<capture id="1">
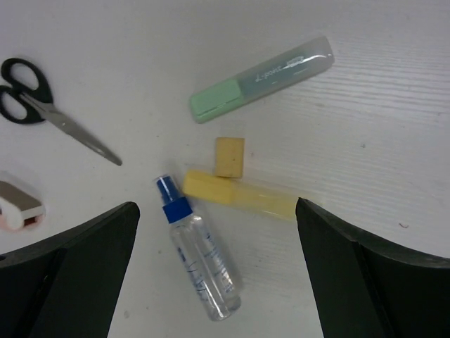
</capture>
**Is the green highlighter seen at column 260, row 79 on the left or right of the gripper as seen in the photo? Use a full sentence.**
To bring the tool in line with the green highlighter seen at column 260, row 79, nudge it right.

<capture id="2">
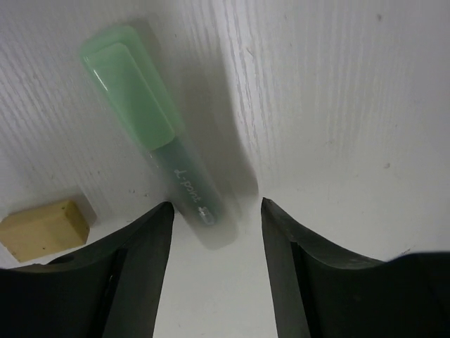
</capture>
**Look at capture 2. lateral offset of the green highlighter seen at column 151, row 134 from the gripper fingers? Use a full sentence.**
Taken left-right from the claw, the green highlighter seen at column 151, row 134 is located 2.8 cm to the left.

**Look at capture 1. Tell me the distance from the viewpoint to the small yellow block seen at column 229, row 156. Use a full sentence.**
The distance from the camera to the small yellow block seen at column 229, row 156 comes out to 22.8 cm.

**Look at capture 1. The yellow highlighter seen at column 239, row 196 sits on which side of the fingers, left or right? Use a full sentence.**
Compared with the jaws, the yellow highlighter seen at column 239, row 196 is off to the right.

